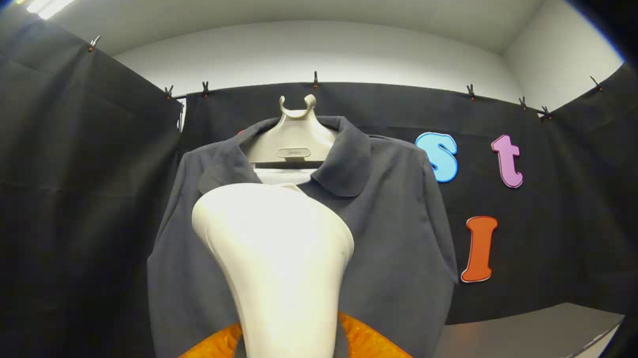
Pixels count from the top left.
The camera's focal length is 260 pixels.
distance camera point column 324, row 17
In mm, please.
2012 mm
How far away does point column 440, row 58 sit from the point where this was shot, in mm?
1857 mm
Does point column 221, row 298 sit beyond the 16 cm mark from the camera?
yep
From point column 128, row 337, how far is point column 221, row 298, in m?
0.732 m
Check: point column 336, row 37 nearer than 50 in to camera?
nope
